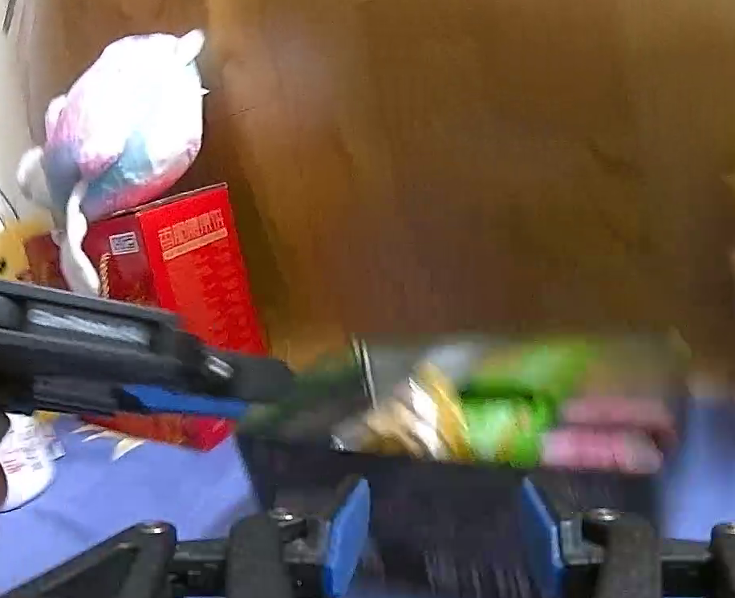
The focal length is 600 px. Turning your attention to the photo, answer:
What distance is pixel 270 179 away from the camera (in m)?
0.463

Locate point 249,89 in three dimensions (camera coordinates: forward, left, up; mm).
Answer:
(449, 96, 166)

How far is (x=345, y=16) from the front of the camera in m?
0.382

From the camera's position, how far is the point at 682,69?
0.911ft

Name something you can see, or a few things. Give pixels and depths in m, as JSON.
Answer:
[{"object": "pastel plush toy", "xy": [125, 113], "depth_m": 0.410}, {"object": "yellow plush", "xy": [9, 250], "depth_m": 0.561}]

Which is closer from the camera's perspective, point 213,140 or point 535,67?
point 535,67

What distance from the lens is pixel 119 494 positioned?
1.379 feet

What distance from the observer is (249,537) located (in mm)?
86

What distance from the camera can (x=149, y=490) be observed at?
420 millimetres

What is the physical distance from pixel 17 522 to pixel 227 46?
420 mm

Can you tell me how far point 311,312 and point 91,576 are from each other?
405 mm

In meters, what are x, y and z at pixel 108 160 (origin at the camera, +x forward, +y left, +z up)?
(0.410, 0.195, 0.105)

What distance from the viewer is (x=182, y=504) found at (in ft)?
1.290

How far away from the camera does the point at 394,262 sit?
42.2 centimetres

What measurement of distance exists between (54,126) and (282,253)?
21.7 cm

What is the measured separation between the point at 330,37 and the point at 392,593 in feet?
1.152
